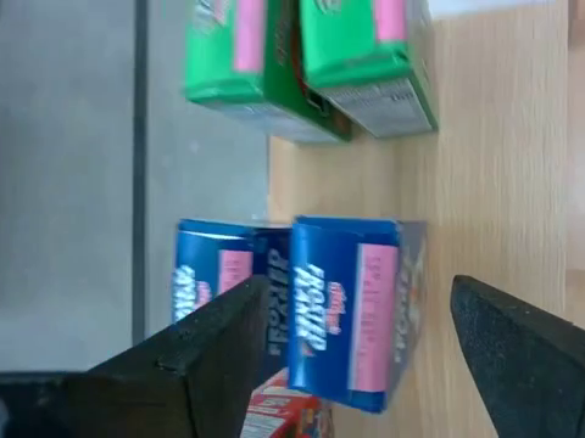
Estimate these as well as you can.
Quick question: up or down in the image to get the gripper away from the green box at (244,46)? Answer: down
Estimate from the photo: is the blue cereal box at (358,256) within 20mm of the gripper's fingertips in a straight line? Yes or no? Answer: No
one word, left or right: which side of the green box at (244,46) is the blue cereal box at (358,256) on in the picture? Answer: right
